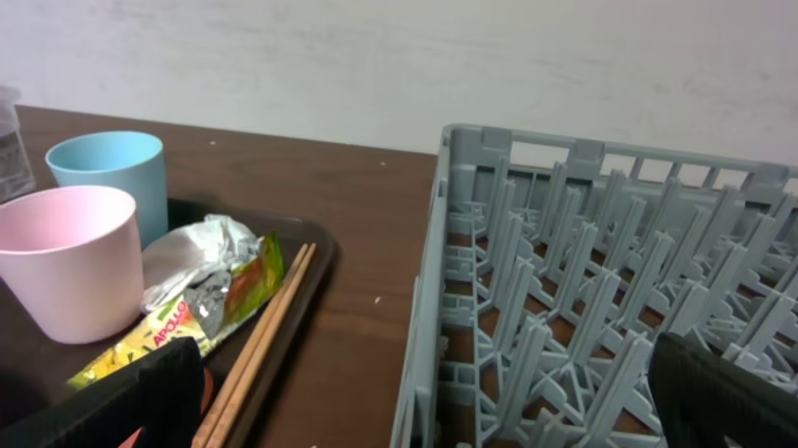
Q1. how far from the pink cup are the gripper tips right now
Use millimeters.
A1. 257 millimetres in a straight line.

